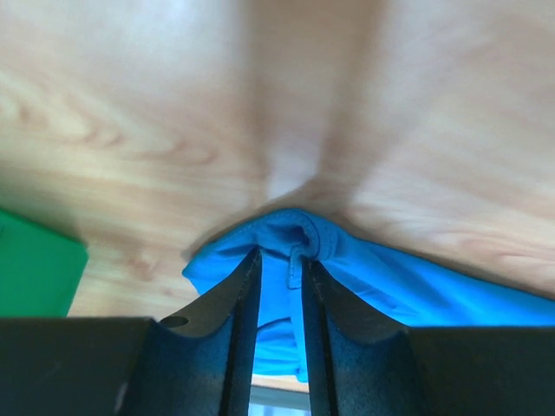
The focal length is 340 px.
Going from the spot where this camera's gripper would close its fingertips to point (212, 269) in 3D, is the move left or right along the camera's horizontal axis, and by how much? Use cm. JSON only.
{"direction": "left", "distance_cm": 3.2}

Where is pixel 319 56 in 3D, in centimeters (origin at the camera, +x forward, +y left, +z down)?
(8.0, -0.9, -3.7)

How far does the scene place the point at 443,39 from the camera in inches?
2.96

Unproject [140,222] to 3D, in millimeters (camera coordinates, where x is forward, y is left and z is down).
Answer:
(144, 61, 5)

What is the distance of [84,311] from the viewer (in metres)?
0.245

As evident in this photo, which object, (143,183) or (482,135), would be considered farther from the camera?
(143,183)

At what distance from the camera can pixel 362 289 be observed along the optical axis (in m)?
0.155

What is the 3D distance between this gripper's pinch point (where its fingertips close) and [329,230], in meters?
0.029

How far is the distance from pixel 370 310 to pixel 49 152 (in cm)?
11.4

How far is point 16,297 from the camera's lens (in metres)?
0.132

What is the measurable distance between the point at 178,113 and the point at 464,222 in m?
0.108

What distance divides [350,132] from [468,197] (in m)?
0.051

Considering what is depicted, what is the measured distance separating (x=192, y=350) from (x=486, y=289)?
0.517ft

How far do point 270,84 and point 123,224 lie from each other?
0.319 feet

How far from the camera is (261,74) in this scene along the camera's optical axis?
0.281 ft

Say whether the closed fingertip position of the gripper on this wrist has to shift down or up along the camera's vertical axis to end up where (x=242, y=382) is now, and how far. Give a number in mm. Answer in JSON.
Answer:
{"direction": "down", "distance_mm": 21}

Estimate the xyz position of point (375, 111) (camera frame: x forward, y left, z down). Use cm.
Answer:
(9.1, -2.5, -2.7)

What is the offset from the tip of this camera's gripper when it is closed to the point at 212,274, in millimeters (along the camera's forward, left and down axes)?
(13, 33, 10)

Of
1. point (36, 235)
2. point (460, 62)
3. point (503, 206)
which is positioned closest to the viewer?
point (460, 62)

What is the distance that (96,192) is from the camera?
5.10 inches

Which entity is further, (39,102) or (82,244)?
(82,244)

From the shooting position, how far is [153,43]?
0.081 metres

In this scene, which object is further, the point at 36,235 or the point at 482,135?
the point at 36,235

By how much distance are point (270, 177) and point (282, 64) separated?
4.1cm

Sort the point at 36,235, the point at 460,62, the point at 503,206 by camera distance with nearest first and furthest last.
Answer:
the point at 460,62 < the point at 503,206 < the point at 36,235

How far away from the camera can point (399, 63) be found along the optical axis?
81 mm

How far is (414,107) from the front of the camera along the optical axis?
0.089m
